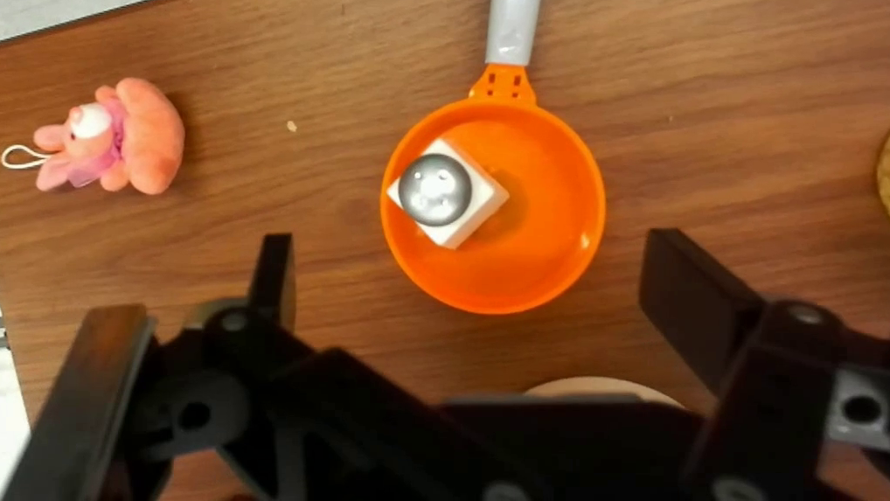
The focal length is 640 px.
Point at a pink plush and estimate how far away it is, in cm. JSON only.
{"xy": [116, 143], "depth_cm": 30.2}
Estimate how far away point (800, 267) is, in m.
0.269
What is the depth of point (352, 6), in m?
0.295
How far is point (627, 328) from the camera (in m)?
0.286
